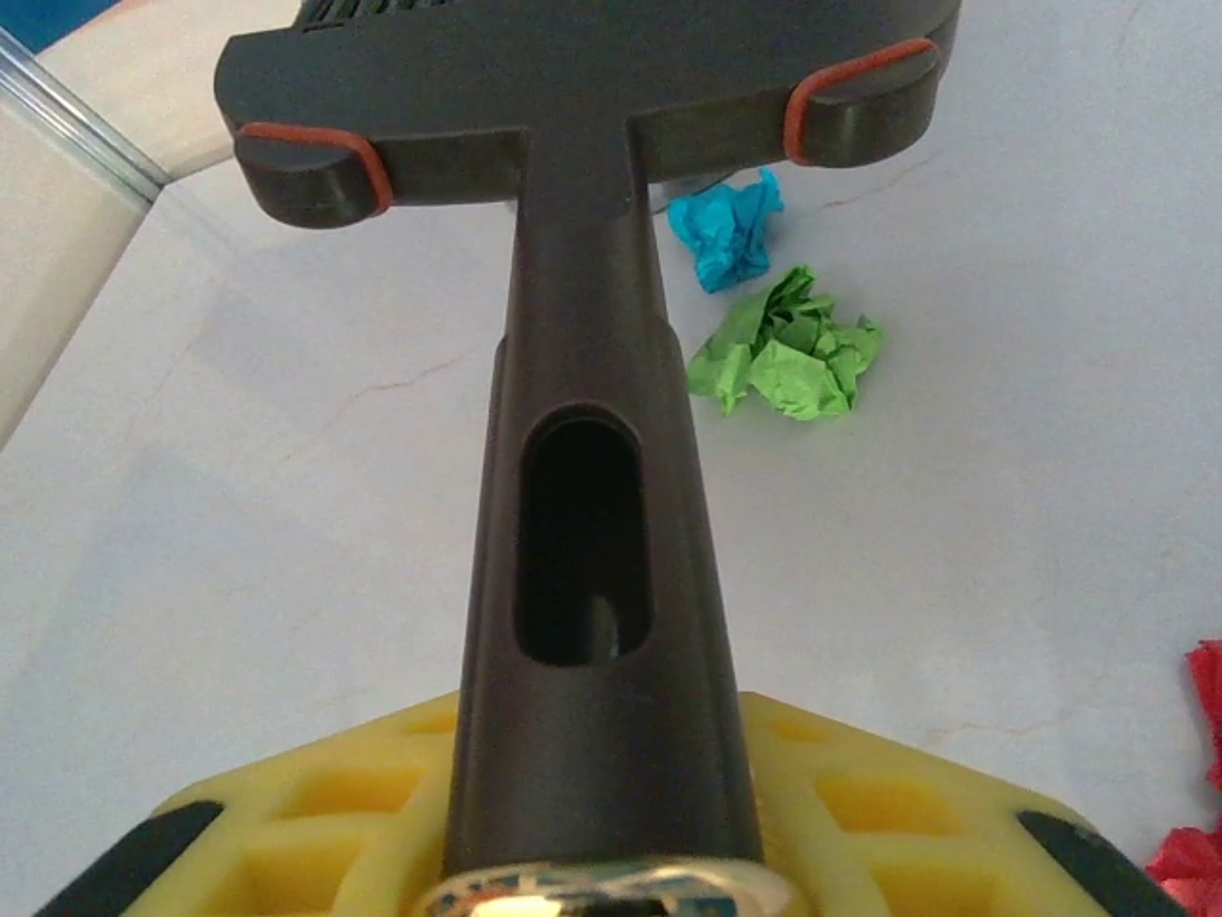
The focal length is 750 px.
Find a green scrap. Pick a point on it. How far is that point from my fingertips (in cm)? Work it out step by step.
Where the fingertips would meet: at (618, 726), depth ≈ 9.4 cm
Green scrap: at (778, 344), depth ≈ 24.7 cm
Forward = object depth - fingertip depth = 24.7 - 9.4 = 15.3 cm
Right of the fingertips ≈ 5.5 cm
Down from the fingertips ≈ -7.1 cm
Straight-line distance = sqrt(forward^2 + right^2 + down^2) = sqrt(15.3^2 + 5.5^2 + (-7.1)^2) = 17.7 cm
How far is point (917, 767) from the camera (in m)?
0.069
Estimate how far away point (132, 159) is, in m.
0.743
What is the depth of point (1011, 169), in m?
0.277
